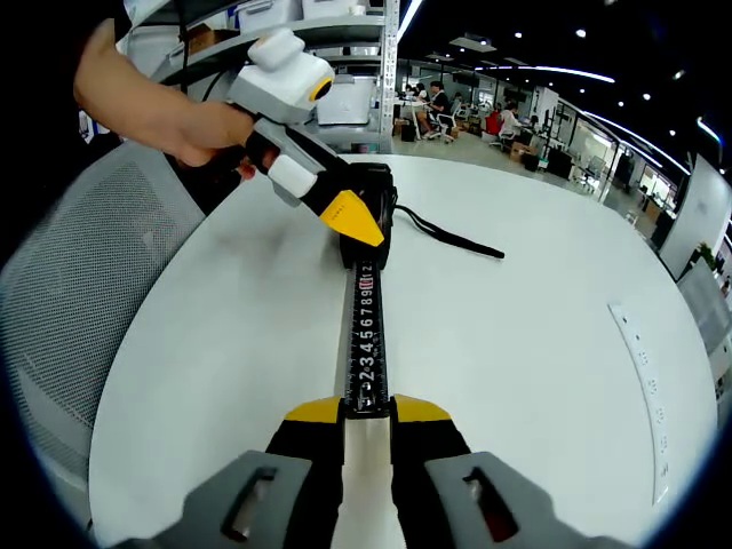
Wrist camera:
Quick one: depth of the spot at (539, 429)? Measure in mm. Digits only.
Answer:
118
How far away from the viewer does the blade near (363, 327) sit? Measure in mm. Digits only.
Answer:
150
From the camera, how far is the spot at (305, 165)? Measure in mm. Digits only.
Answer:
170
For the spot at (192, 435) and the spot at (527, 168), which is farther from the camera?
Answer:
spot at (527, 168)
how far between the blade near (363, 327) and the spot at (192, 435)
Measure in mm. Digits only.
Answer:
149
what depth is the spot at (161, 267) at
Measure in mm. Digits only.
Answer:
243
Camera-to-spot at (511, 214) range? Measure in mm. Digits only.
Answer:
330
